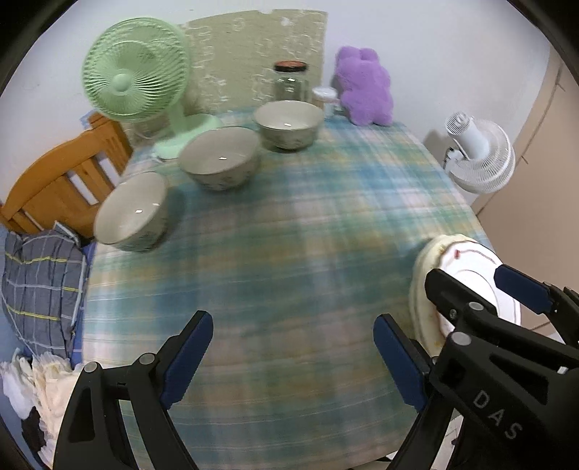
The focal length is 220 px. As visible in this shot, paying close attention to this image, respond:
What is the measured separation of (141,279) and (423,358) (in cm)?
32.0

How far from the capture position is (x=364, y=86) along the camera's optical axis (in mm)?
379

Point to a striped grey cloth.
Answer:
(40, 281)

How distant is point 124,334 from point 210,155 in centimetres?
30.1

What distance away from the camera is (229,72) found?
389 millimetres

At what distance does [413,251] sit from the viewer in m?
0.282

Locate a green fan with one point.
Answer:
(135, 69)

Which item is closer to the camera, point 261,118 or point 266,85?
point 261,118

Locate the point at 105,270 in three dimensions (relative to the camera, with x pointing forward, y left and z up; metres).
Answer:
(0.259, 0.294, -0.029)

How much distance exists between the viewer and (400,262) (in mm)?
274

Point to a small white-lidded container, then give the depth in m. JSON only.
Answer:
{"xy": [323, 95], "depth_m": 0.396}

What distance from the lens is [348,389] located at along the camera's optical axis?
199mm

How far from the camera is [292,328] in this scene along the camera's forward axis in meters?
0.233

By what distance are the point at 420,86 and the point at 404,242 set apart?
57.5 centimetres

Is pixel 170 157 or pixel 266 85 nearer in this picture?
pixel 170 157

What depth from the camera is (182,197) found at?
12.94 inches

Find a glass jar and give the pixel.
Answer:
(291, 80)

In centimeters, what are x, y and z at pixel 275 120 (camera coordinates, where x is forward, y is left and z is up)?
(36.7, 3.2, 25.0)

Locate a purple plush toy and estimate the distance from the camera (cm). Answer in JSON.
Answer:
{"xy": [363, 86], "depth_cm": 37.9}

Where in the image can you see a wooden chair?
(61,180)

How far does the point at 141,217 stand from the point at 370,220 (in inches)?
13.65

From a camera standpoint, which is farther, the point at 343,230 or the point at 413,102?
the point at 413,102

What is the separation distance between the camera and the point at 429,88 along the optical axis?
45.7 centimetres
